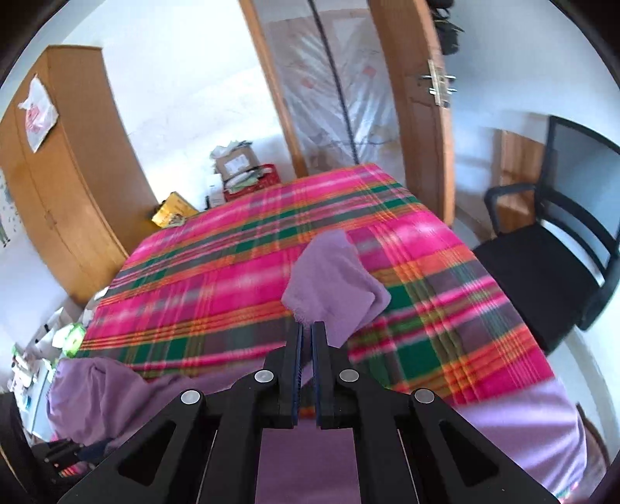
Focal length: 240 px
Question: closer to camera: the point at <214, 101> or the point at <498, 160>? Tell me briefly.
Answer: The point at <498, 160> is in front.

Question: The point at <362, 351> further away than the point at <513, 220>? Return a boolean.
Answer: false

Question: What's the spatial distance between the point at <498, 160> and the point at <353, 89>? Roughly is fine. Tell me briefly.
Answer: They're about 107 centimetres apart.

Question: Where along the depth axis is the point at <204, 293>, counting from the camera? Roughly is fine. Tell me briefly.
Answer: Depth: 35 centimetres.

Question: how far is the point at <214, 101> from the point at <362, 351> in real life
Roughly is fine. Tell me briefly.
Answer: I get 146 centimetres.

